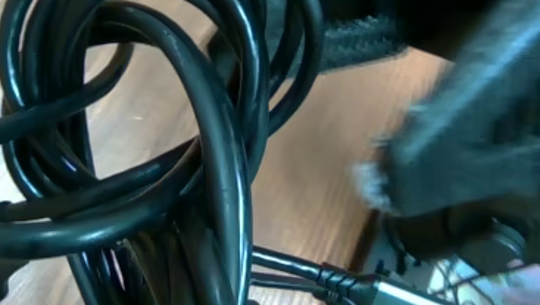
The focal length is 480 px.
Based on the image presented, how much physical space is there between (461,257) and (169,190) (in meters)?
0.31

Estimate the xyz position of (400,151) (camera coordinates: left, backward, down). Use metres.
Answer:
(-0.021, -0.079, 0.000)

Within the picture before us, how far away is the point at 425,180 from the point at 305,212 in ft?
1.16

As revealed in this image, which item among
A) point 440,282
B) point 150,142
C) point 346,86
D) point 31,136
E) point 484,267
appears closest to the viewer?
point 31,136

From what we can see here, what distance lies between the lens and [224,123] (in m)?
0.09

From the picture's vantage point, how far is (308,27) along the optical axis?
0.10 m

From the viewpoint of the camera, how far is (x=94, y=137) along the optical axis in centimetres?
35.6

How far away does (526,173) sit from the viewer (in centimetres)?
9.7

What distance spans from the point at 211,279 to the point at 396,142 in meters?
0.04

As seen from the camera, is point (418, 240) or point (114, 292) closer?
point (114, 292)

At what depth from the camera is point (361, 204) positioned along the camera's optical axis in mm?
466

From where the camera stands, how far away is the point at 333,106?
1.572 feet

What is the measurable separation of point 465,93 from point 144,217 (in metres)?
0.06

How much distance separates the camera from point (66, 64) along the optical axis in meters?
0.10

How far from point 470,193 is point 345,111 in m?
0.40

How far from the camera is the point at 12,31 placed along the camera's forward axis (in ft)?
0.31

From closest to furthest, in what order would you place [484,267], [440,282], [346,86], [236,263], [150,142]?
1. [236,263]
2. [484,267]
3. [150,142]
4. [440,282]
5. [346,86]

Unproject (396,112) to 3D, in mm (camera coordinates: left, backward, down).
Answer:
(-132, -521, -42)

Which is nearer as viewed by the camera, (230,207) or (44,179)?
(230,207)

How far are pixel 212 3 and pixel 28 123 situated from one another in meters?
0.05

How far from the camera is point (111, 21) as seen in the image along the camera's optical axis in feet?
0.32

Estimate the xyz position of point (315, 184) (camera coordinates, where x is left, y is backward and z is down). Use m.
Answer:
(-0.041, -0.446, 0.030)
